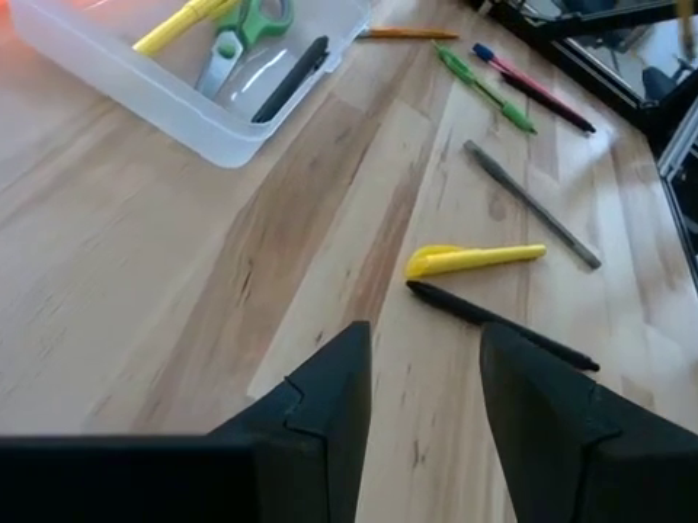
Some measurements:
The spot at pixel (21, 127) appears at a camera distance of 21.9 centimetres.
The image puts the spot at pixel (169, 186) at a depth of 23.6 centimetres.
The camera's distance to the spot at pixel (170, 169) comes out to 24.2 centimetres.
The Euclidean distance from the spot at pixel (21, 127) to the spot at pixel (80, 221) measures 5.5 centimetres.
Going straight from the spot at pixel (170, 169) to the spot at pixel (595, 311) covers 30.5 centimetres.
In this image, the depth of the spot at pixel (80, 221) is roughly 20.5 centimetres.
The spot at pixel (595, 311) is farther from the camera than the spot at pixel (122, 236) by 13.2 centimetres.
The camera's distance to the spot at pixel (674, 419) comes out to 31.0 centimetres.
